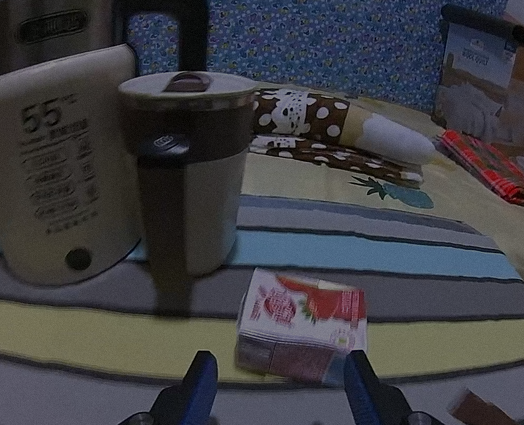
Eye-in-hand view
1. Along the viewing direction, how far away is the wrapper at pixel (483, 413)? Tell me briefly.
Close to 147mm.
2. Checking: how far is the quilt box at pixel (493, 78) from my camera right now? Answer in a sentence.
The quilt box at pixel (493, 78) sits about 891mm away.
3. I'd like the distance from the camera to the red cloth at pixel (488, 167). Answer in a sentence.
It's about 735mm away.
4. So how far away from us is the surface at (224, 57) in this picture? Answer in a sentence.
I'd say 1127mm.
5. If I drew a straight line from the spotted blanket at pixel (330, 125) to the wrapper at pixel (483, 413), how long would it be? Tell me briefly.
About 532mm, straight-line.
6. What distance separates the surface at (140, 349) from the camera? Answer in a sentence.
It's roughly 174mm from the lens.
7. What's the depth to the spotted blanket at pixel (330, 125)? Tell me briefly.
Approximately 592mm.
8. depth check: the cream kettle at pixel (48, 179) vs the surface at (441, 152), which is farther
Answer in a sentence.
That's the surface at (441, 152).
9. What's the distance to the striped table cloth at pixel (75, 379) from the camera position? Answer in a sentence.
It's 149mm away.
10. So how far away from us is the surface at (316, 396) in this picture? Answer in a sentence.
The camera is 160mm from the surface at (316, 396).
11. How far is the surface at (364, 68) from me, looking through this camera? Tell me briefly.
1188mm.
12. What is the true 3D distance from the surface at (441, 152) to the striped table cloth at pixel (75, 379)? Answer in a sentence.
It comes to 1040mm.
